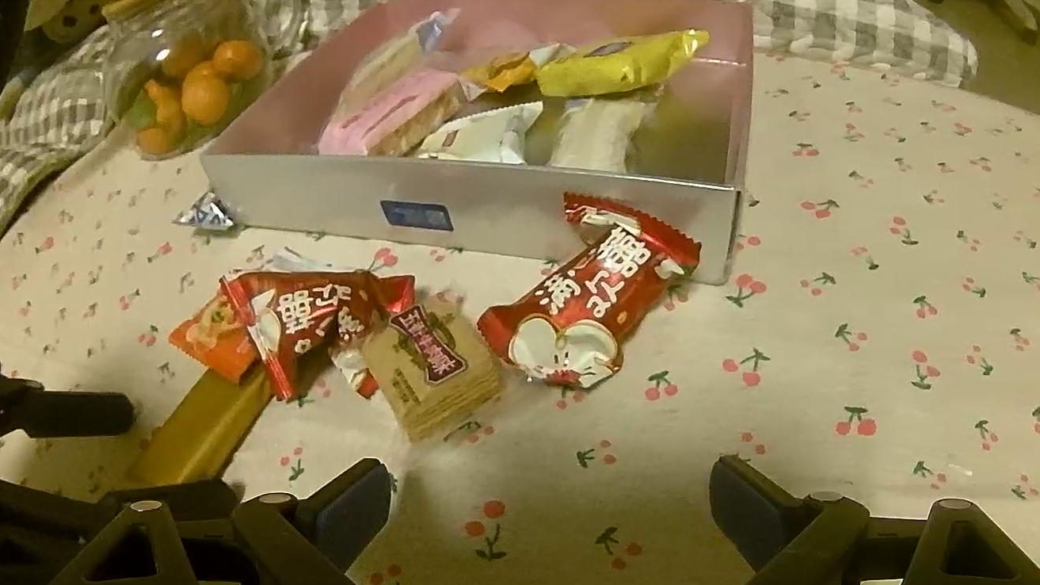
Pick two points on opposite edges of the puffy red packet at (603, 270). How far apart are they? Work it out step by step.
True size ≈ 6.5 cm
Endpoints: (530, 375), (643, 213)
Size in the image = sqrt((643 - 530)^2 + (375 - 213)^2) = 198 px
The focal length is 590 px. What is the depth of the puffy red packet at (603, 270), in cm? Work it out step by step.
Depth = focal length * true size / size in the image = 590 * 6.5 / 198 = 19.4 cm
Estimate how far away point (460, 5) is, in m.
0.350
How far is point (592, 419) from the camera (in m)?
0.186
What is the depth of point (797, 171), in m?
0.259
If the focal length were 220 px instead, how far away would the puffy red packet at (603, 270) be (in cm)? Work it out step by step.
Depth = focal length * true size / size in the image = 220 * 6.5 / 198 = 7.2 cm
